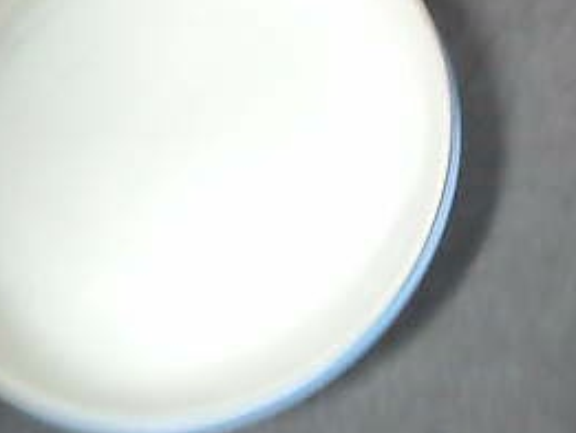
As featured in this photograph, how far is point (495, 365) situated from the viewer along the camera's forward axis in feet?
1.05

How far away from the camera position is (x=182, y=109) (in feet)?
1.21

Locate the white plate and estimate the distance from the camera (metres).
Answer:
(171, 151), 0.364 metres

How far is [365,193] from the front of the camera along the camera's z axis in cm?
33.8

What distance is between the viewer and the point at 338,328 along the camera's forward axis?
318mm

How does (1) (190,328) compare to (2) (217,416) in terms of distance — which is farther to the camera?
(1) (190,328)

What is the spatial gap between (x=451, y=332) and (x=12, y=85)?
0.19 meters

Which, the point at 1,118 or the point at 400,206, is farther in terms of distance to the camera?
the point at 1,118

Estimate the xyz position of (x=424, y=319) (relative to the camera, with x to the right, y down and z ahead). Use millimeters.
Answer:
(44, 33, 331)

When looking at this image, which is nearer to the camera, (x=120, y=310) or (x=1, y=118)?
(x=120, y=310)

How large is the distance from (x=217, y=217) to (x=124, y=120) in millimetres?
56

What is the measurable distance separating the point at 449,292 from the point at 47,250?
0.14 metres

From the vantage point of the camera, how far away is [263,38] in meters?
0.37

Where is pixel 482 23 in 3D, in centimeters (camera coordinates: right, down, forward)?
(6.7, -6.8, 36.2)

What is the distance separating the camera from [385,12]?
0.34 metres

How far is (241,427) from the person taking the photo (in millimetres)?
332

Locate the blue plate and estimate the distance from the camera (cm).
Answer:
(440, 228), 31.1 cm

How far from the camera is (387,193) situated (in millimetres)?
334

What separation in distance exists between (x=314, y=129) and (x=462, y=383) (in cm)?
10.0
